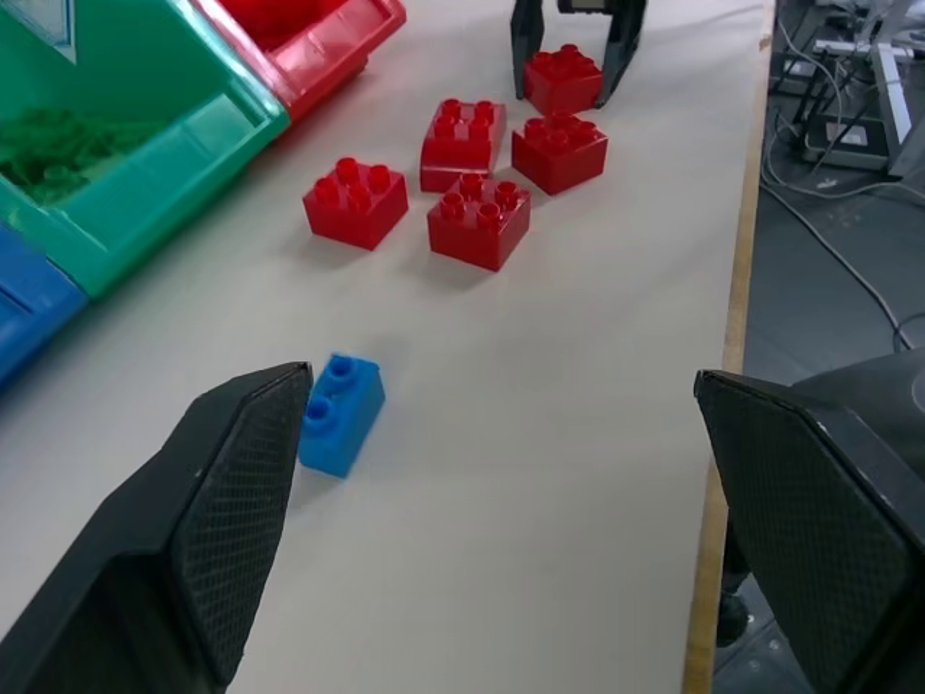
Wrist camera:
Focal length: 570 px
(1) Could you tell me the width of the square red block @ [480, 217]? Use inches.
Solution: roughly 1.6 in
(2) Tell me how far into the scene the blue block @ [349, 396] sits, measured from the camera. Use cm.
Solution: 17.4 cm from the camera.
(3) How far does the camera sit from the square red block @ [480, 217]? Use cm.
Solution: 22.1 cm or so.
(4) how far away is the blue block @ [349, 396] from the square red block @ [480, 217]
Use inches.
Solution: Straight line: 3.6 in.
